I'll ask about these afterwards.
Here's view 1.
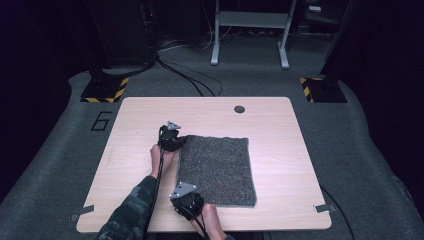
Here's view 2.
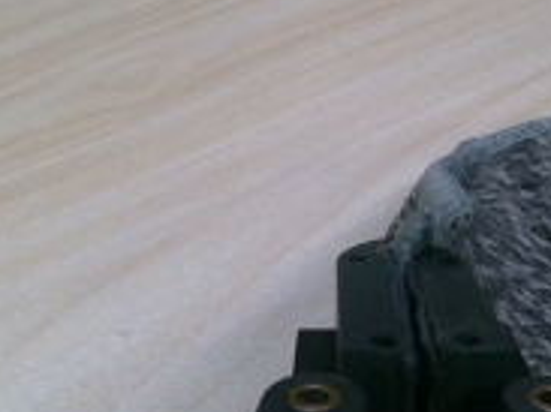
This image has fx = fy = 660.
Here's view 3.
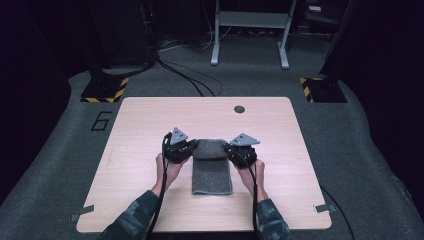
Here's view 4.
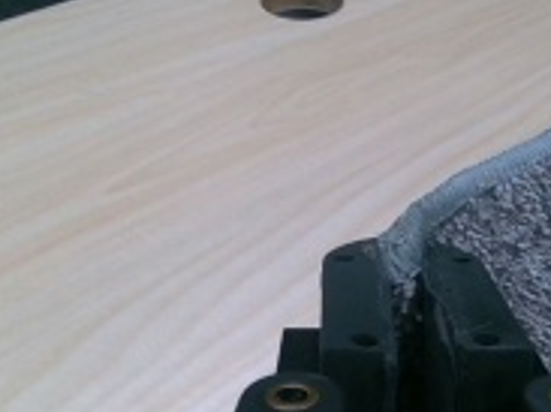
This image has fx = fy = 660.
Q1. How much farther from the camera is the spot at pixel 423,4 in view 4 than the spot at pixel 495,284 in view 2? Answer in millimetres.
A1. 275

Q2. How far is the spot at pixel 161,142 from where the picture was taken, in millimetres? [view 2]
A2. 161

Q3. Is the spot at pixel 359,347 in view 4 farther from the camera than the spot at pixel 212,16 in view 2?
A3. No

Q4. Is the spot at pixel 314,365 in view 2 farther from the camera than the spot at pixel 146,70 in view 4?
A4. No

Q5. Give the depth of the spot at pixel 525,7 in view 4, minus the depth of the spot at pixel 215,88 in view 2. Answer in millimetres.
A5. 222

